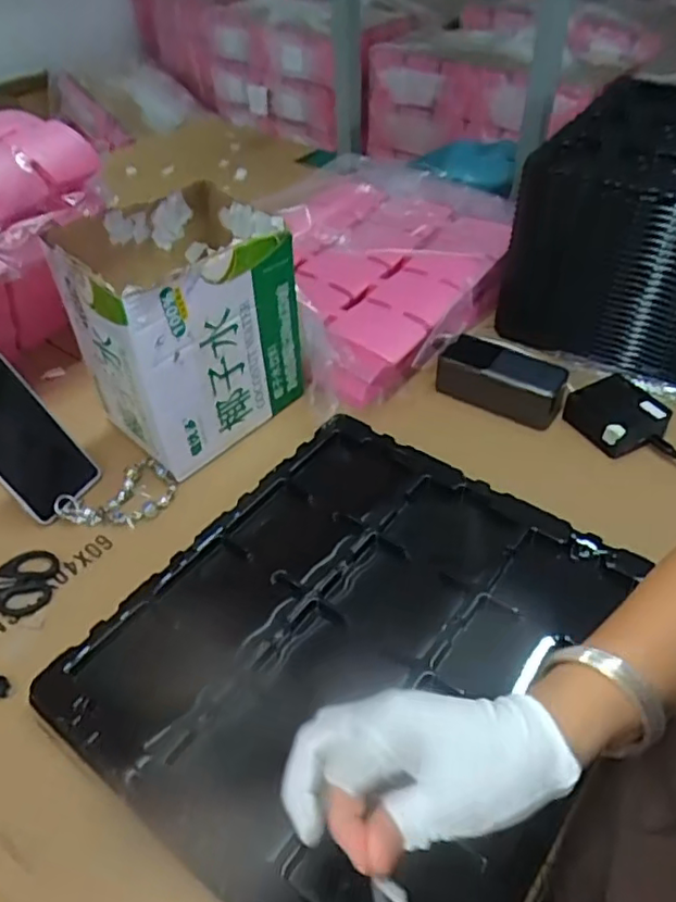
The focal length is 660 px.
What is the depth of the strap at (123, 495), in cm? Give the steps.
Endpoints: (60, 519), (168, 470)
Real span ~ 11.3 cm
Span in pixels = sqrt((168 - 60)**2 + (519 - 470)**2) = 119 px
Depth = focal length * real span / span in pixels = 660 * 11.3 / 119 = 62.7 cm
